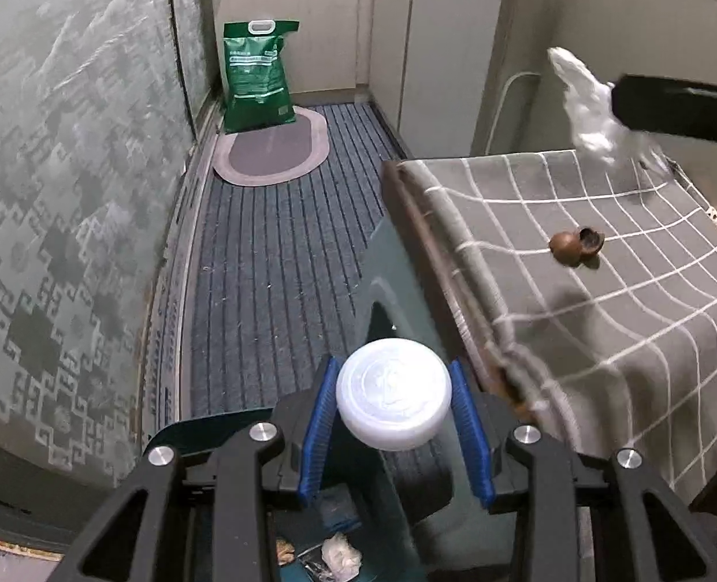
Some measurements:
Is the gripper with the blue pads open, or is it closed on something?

Closed on an object

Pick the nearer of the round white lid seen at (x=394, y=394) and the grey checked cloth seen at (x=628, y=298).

round white lid

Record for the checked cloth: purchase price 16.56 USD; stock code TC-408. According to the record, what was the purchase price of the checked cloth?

16.56 USD

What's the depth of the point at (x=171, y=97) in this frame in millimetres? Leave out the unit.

665

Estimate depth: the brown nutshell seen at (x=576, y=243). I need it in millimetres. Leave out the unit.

174

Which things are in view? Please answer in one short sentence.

In view are a gripper with blue pads, a round white lid, a checked cloth, brown shell pieces, a green bag, an oval mat, a striped carpet, crumpled plastic and a dark green bin.

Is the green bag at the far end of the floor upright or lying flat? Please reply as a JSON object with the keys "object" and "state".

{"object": "green bag", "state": "upright"}

